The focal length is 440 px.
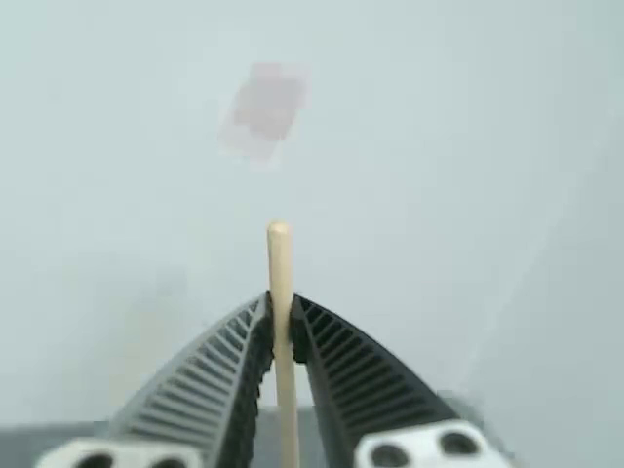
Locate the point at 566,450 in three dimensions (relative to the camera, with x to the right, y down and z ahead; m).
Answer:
(0.338, 0.283, 0.567)

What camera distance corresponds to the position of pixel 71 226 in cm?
37.6

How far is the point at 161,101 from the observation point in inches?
12.69

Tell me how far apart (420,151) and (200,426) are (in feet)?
1.349

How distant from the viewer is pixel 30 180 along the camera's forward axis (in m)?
0.339

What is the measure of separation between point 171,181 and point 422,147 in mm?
247

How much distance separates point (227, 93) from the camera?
335 millimetres

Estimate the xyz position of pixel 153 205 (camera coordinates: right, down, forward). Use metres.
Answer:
(-0.131, -0.022, 0.388)

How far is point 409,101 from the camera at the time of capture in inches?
15.77

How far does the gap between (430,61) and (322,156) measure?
0.123 metres

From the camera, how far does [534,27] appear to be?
404 millimetres

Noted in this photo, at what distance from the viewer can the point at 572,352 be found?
570 millimetres

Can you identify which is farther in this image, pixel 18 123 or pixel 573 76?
pixel 573 76

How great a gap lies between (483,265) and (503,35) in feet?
1.071

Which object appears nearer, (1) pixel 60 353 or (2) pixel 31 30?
(2) pixel 31 30

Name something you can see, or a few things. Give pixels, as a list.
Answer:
- round wooden chopstick (279,264)

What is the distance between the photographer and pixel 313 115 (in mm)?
374

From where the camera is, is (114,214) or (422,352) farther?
(422,352)
